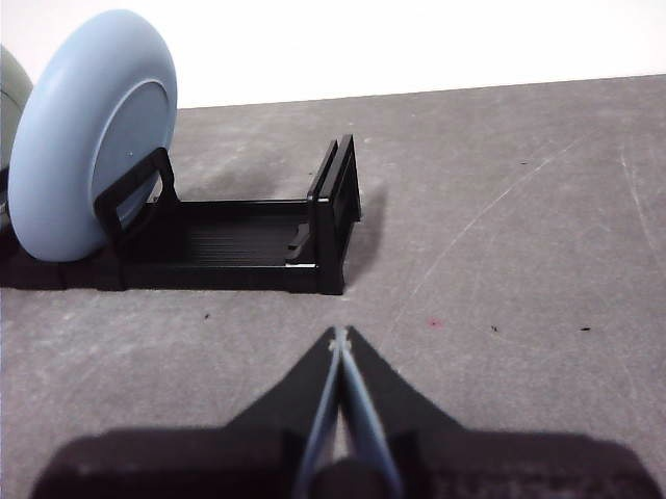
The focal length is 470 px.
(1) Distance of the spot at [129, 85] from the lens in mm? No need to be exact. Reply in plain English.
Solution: Close to 321mm.
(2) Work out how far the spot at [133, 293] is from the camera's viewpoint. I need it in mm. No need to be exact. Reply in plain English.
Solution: Looks like 369mm.
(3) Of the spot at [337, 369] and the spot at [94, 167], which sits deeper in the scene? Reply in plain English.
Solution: The spot at [94, 167], it's more distant.
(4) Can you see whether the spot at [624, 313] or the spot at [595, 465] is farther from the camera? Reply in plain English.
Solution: My answer is the spot at [624, 313].
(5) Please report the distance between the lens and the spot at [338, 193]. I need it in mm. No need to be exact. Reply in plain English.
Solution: Roughly 334mm from the viewpoint.
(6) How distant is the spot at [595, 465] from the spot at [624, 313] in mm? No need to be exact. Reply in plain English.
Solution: 282mm or so.
